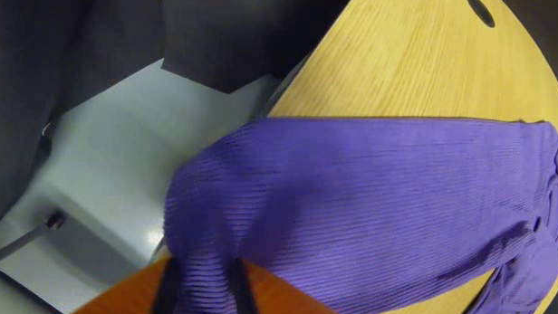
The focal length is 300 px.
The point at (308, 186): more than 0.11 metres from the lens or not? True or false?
true
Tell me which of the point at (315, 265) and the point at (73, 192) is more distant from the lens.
the point at (73, 192)
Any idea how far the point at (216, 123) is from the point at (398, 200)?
around 0.67 metres
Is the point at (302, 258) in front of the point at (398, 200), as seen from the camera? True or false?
true
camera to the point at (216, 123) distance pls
around 0.78 metres
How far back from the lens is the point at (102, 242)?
around 0.65 metres
